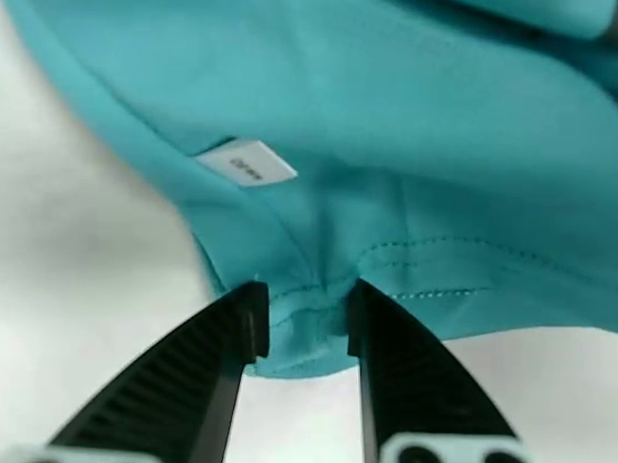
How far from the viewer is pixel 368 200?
12.8cm

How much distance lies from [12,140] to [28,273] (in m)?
0.036

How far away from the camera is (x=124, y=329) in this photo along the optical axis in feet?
0.463

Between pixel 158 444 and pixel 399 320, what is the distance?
2.23 inches

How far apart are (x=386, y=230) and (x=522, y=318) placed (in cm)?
4.5

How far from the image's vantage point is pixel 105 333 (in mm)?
141

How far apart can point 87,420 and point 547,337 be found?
0.125 m

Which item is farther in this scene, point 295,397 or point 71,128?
point 295,397

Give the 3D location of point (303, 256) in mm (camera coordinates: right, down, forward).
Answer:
(-1, 6, 132)

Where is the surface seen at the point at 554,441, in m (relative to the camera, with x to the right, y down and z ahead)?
(0.084, 0.072, 0.180)

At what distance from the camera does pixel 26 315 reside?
0.134m

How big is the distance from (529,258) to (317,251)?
2.12 inches

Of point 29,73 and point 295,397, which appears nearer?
point 29,73

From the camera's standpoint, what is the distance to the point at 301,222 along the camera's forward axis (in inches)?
5.08

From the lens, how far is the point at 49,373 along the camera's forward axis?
147 millimetres

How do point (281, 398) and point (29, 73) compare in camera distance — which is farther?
point (281, 398)

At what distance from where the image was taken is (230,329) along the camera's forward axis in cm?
11.1

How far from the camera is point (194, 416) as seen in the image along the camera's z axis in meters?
0.087

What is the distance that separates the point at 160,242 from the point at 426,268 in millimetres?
70

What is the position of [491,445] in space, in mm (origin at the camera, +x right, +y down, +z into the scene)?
(27, 32, 78)

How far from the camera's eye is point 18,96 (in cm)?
10.8
